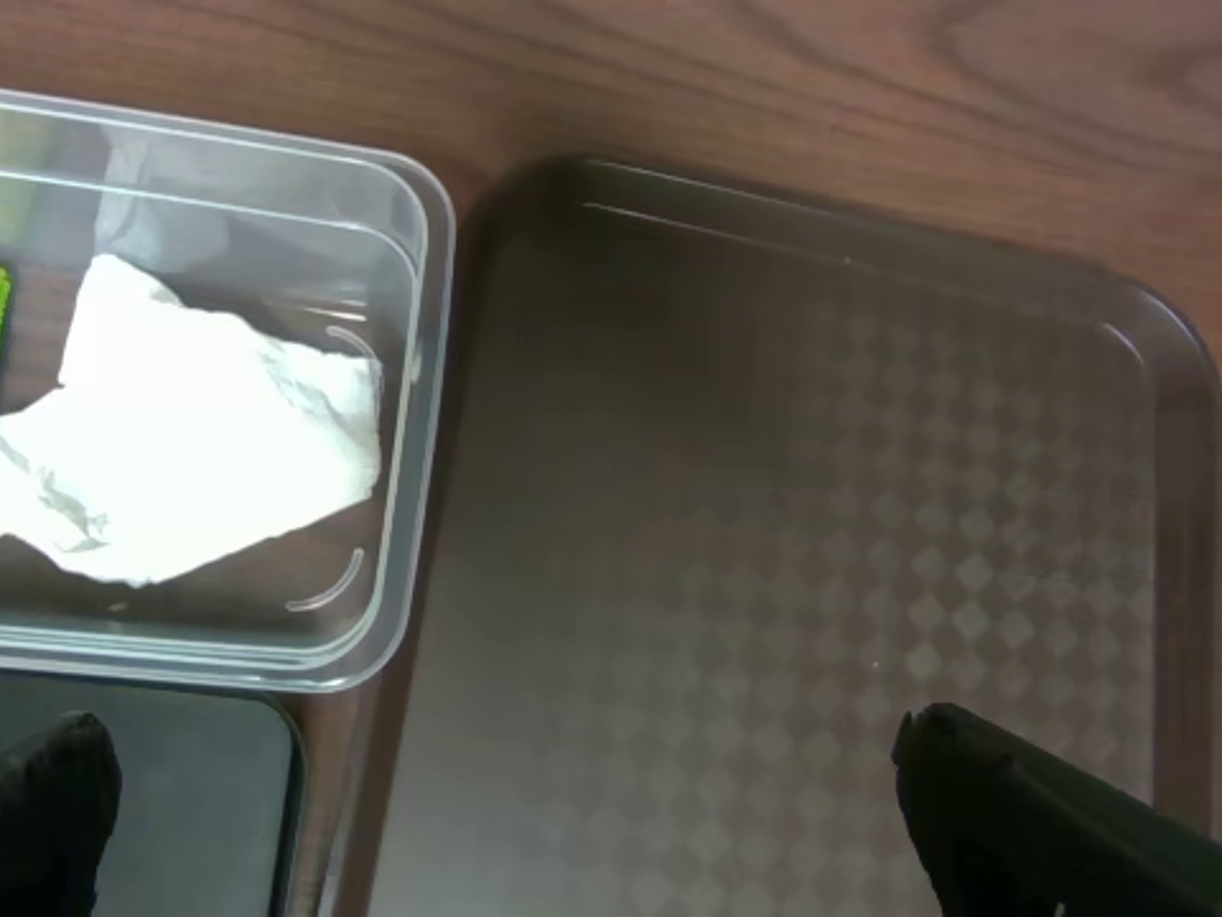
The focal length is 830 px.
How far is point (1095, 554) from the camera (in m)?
0.314
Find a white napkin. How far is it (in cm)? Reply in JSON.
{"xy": [174, 436], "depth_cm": 26.7}
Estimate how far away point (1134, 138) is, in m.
0.354
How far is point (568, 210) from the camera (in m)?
0.313
